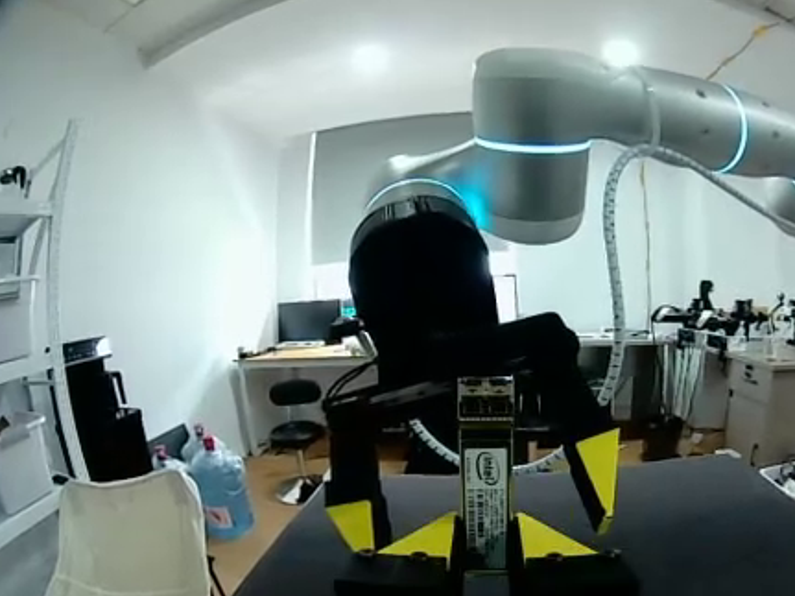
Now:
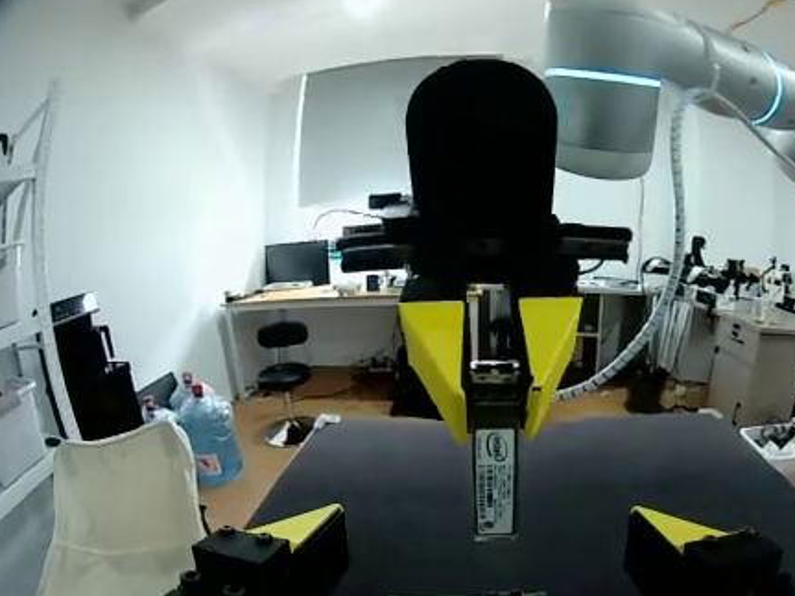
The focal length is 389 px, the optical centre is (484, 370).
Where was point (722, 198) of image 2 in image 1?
[726, 240]
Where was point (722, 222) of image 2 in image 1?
[726, 263]
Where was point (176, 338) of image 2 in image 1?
[188, 391]
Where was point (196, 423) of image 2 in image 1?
[207, 475]
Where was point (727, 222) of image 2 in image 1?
[732, 263]
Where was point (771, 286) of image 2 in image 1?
[781, 324]
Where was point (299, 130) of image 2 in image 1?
[310, 187]
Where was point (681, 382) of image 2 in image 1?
[697, 430]
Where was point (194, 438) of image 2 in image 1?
[204, 489]
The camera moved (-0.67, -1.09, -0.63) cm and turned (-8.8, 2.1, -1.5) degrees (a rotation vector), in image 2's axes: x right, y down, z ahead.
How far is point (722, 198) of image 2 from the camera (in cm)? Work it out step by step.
Same point in image 1: (726, 240)
Lens distortion: too large to triangulate
Depth ≈ 252.2 cm
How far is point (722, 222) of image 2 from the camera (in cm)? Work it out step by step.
Same point in image 1: (726, 263)
Lens distortion: too large to triangulate
Depth ≈ 258.1 cm
